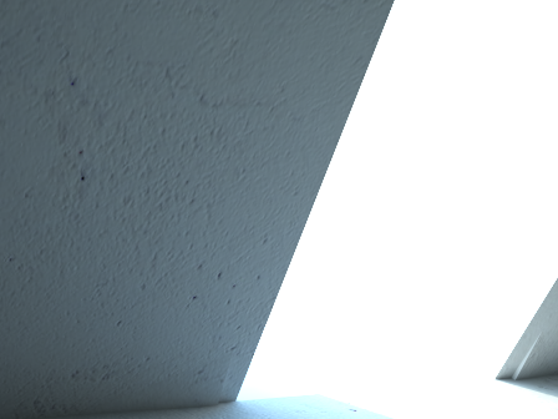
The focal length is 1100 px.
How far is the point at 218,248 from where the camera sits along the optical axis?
207 cm

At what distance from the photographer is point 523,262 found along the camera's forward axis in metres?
2.58

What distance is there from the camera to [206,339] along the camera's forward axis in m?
2.27

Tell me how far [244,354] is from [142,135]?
27.6 inches

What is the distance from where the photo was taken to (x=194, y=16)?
1.66m

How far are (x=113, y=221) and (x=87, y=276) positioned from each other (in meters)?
0.14

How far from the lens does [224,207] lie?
6.55 feet

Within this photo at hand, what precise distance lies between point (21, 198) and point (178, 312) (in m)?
0.46

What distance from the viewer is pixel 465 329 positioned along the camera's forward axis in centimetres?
283

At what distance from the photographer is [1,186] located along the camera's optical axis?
5.94ft

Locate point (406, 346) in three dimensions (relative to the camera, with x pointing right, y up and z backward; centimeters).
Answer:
(32, -34, -284)

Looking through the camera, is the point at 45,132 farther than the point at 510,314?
No

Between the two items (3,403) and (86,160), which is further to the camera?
(3,403)

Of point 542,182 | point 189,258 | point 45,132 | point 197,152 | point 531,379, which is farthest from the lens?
point 531,379

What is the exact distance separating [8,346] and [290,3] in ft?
2.91

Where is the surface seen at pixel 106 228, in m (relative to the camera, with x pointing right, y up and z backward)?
(-0.30, -0.03, -1.95)

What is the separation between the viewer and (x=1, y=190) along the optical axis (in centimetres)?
182

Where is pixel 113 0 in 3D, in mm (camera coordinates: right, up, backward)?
(-242, 305, -1599)

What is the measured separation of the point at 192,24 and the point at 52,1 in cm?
22

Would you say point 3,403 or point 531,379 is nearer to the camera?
point 3,403

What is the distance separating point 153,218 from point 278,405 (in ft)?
2.20

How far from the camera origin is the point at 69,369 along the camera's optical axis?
7.28ft

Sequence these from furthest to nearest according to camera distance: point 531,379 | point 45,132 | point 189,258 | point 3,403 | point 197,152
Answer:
point 531,379 → point 3,403 → point 189,258 → point 197,152 → point 45,132
